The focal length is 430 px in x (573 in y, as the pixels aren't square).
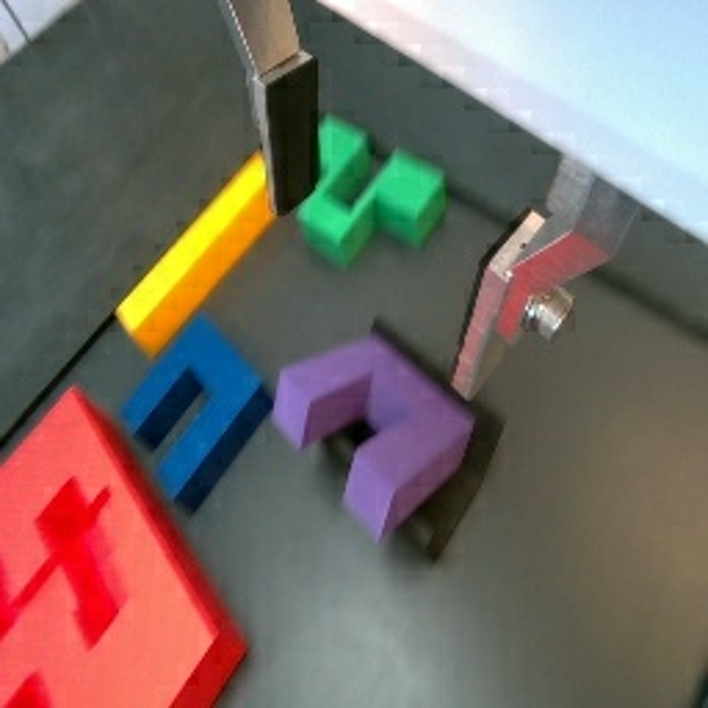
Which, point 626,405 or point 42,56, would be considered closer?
point 626,405

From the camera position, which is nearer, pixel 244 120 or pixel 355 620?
pixel 355 620

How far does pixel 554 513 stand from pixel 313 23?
19.15 inches

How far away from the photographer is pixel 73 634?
11.42 inches

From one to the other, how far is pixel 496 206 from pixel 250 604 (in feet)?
1.114

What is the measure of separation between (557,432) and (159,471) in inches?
12.38

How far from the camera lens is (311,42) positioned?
533 millimetres

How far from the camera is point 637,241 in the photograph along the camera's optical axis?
342 mm

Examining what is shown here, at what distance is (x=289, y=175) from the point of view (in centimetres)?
16.1

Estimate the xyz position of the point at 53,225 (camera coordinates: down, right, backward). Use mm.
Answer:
(-105, -310, -456)

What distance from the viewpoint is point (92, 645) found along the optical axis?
288 millimetres

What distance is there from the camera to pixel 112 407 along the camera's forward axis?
43.6cm

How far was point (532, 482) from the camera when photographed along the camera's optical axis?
0.312 meters

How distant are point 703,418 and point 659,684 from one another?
14.0cm

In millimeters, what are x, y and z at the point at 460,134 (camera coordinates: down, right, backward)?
(-165, 113, -425)

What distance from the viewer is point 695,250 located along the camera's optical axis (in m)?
0.319

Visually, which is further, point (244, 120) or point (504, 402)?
point (244, 120)

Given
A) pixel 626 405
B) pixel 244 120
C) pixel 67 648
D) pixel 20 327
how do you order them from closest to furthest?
pixel 67 648 → pixel 626 405 → pixel 20 327 → pixel 244 120

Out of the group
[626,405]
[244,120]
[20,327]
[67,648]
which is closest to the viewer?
[67,648]

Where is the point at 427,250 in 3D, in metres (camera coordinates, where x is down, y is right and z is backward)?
(-0.078, 0.079, -0.421)

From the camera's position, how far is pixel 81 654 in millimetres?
283

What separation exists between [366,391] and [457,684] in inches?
6.12

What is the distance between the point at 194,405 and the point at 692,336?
0.420 m
